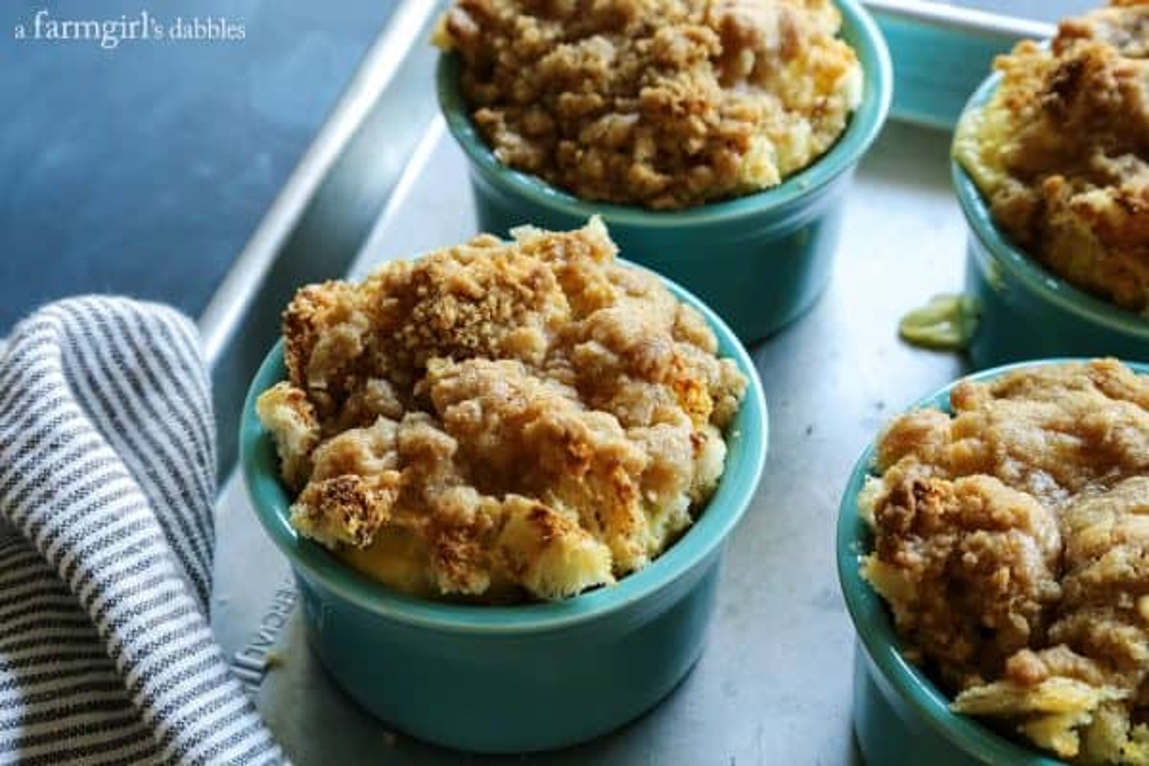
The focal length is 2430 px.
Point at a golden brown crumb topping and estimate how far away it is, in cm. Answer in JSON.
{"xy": [500, 418], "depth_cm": 46.1}
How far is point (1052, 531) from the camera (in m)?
0.449
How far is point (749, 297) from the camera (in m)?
0.570
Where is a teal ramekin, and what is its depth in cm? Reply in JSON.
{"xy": [516, 644], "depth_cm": 45.9}
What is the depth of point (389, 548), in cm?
46.1
